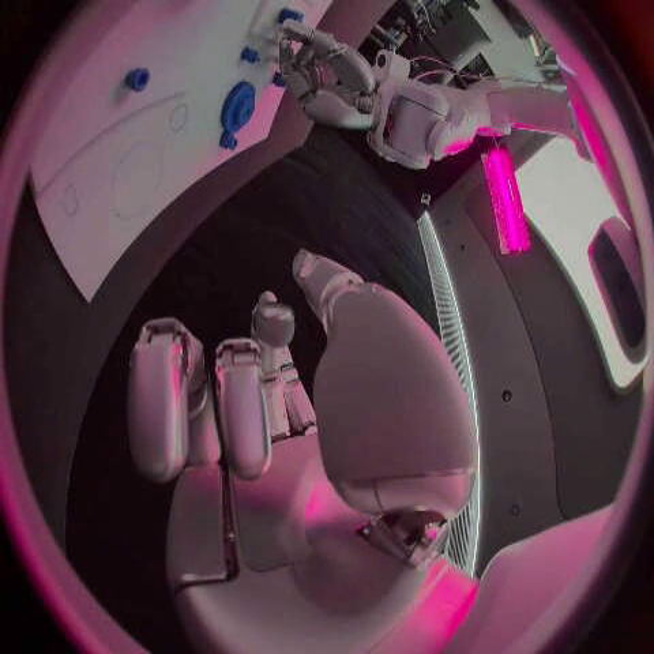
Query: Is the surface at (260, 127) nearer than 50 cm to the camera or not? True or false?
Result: true
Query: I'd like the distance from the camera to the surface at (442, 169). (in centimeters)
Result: 198.6 cm
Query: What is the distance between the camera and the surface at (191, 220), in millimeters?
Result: 239 mm
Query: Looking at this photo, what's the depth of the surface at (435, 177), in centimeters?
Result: 211.0 cm
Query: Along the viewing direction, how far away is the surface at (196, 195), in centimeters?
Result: 21.9 cm
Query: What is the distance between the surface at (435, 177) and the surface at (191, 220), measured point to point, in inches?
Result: 124.2 in
